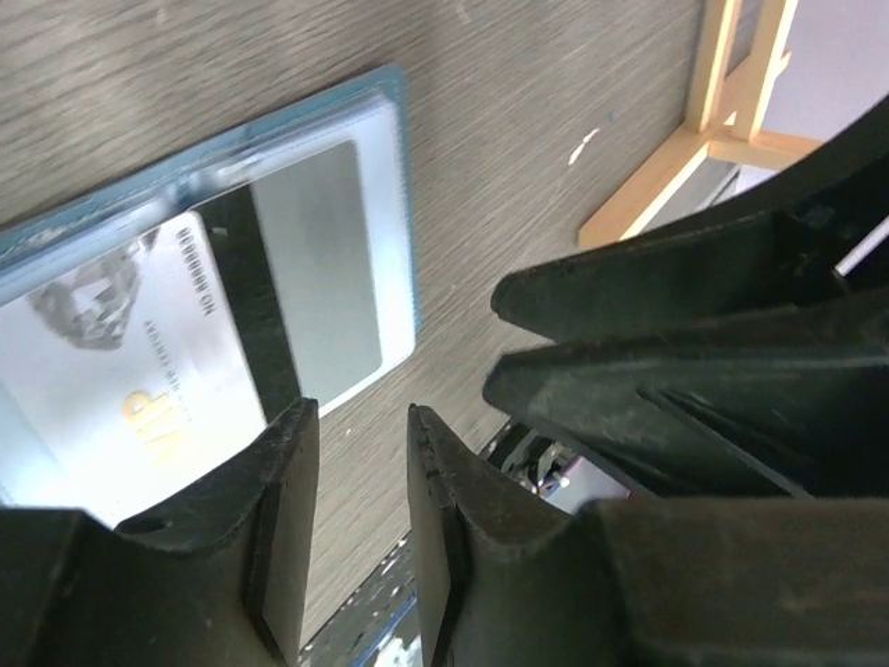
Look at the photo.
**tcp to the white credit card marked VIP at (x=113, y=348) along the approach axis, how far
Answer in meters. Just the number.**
0.005

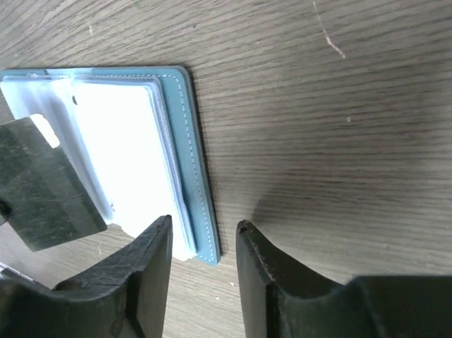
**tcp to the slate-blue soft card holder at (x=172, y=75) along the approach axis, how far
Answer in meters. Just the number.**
0.032

